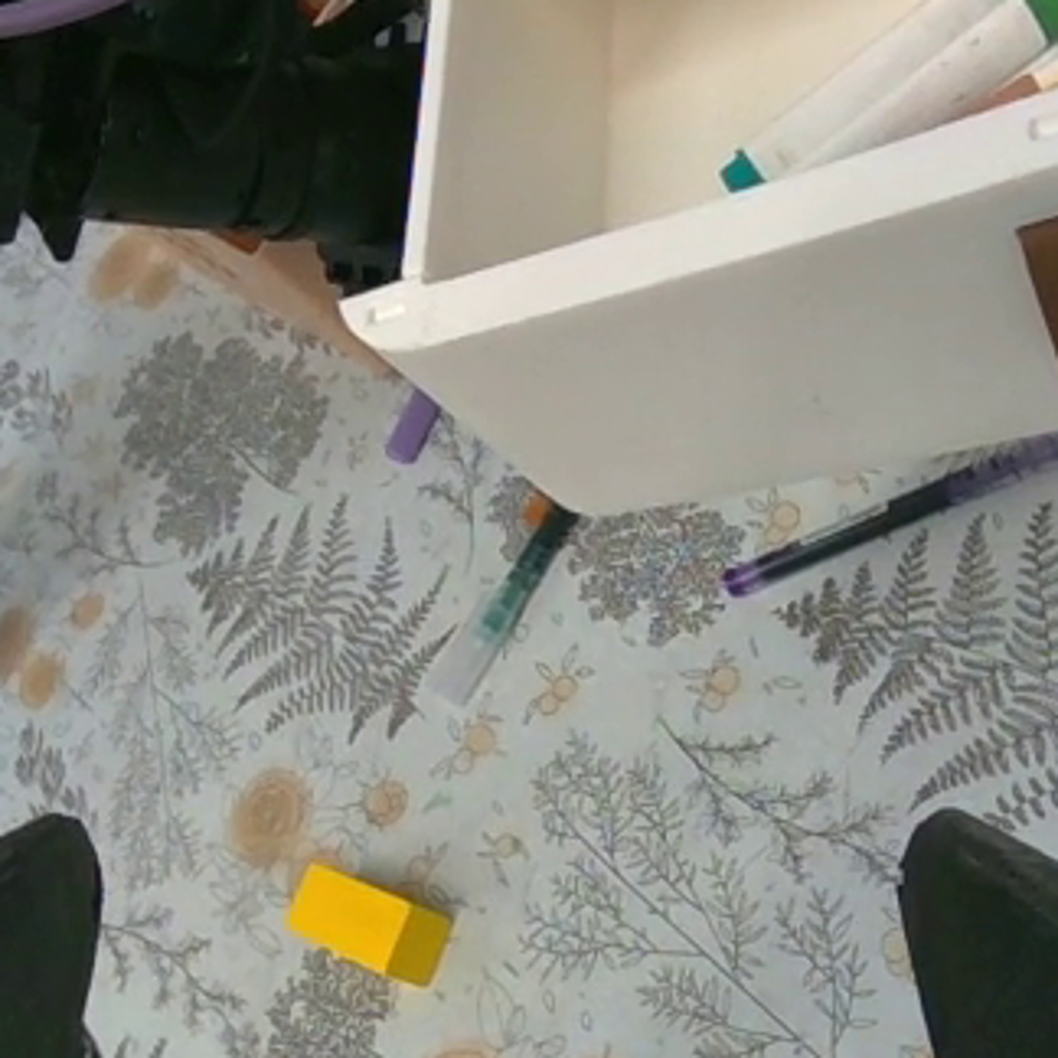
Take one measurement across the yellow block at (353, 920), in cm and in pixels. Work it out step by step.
True size ≈ 5.6 cm
Endpoints: (294, 896), (440, 955)
Size in pixels = √((440 − 294)² + (955 − 896)²) = 157 px
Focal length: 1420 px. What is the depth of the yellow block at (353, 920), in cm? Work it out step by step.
Distance = focal length × true size ÷ size in pixels = 1420 × 5.6 ÷ 157 = 50.6 cm
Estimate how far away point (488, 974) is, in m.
0.47
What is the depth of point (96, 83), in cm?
37.8
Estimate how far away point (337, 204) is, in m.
0.44
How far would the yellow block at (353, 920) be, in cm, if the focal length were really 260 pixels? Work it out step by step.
Distance = focal length × true size ÷ size in pixels = 260 × 5.6 ÷ 157 = 9.3 cm
